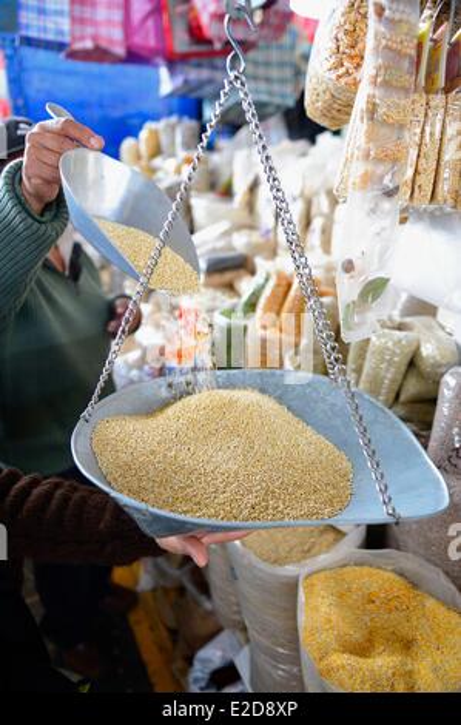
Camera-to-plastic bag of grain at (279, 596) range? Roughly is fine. 39 inches
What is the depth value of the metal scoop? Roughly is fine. 33 inches
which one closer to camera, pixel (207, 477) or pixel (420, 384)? pixel (207, 477)
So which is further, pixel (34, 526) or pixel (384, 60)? pixel (34, 526)
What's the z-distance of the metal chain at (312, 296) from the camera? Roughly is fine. 25 inches
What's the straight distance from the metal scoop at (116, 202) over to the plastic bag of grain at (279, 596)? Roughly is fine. 24 inches
